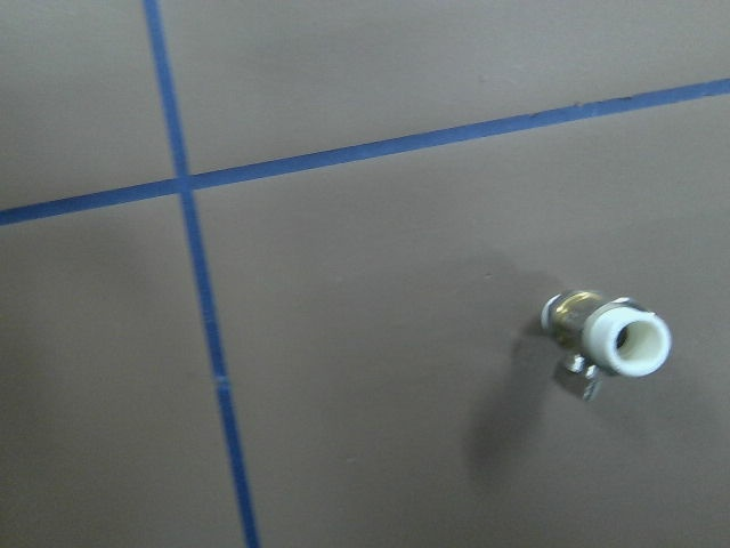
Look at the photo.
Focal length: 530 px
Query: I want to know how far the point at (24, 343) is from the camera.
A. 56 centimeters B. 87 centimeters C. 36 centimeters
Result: C.
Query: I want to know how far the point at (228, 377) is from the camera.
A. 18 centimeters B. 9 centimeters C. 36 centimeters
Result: C.
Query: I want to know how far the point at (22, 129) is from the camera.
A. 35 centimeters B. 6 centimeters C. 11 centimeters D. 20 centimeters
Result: A.
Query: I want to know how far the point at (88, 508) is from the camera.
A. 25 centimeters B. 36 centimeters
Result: B.
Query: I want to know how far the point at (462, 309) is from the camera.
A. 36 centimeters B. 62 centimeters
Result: A.
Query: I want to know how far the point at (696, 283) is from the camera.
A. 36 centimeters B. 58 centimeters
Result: A.
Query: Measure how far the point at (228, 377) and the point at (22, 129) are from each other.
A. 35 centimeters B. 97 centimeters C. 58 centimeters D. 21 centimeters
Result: D.
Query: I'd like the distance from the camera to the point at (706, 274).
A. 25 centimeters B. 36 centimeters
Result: B.
